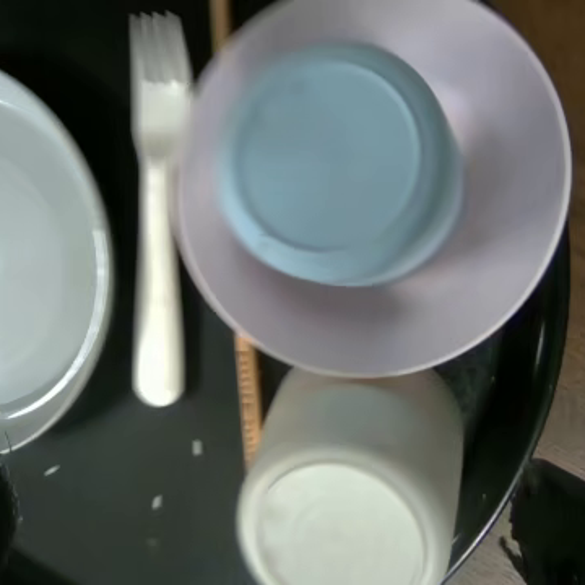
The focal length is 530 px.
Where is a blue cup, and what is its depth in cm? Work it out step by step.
Pixel: (342, 155)
Edge pixels: (338, 41), (338, 285)
Apparent size = 285 - 41 = 244 px
True size: about 5.9 cm
Depth = focal length * true size / apparent size = 530 * 5.9 / 244 = 12.8 cm
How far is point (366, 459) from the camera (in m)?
0.132
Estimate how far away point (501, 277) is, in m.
0.165
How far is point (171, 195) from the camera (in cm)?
23.1
